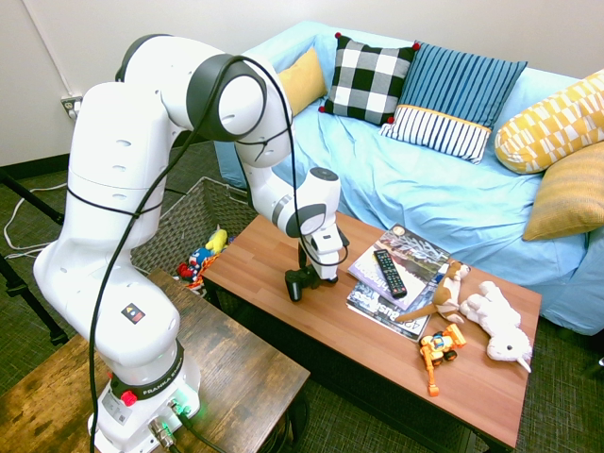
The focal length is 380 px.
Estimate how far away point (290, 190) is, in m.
0.878
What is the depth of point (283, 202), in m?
0.853
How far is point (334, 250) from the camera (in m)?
0.949
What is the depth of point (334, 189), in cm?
87.9
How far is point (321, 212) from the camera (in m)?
0.856
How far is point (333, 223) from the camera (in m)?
0.954
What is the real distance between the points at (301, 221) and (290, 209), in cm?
3.5
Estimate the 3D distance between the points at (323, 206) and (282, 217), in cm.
9.5
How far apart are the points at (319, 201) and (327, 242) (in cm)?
11.8
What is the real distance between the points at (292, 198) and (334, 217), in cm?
14.6
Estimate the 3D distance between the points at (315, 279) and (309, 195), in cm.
29.6
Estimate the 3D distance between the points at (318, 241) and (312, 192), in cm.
13.6
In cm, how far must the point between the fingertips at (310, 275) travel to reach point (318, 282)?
5.7
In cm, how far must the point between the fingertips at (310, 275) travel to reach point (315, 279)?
5.8
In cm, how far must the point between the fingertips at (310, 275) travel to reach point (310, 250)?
11.3
